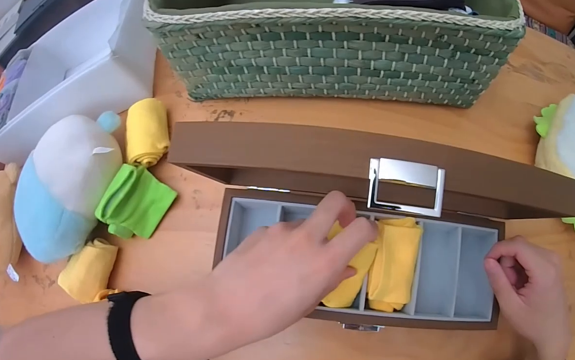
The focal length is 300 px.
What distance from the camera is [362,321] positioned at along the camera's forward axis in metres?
0.261

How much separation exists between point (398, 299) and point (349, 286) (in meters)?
0.053

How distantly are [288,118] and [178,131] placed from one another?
205 mm

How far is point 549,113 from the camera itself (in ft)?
0.997

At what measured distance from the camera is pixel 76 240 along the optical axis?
30.6cm

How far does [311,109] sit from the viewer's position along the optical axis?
37.8 centimetres

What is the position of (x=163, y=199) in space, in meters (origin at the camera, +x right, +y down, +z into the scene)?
(-0.155, 0.021, 0.351)

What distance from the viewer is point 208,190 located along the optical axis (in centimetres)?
36.4

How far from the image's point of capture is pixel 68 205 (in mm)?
292

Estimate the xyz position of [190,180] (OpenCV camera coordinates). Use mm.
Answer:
(-124, -2, 371)

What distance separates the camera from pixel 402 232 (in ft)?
0.859

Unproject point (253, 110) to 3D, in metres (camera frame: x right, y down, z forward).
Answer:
(-0.045, -0.093, 0.393)

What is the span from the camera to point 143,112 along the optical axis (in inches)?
14.59

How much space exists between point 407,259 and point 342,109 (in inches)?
7.97

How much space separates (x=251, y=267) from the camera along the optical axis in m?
0.203

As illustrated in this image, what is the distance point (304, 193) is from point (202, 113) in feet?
0.656
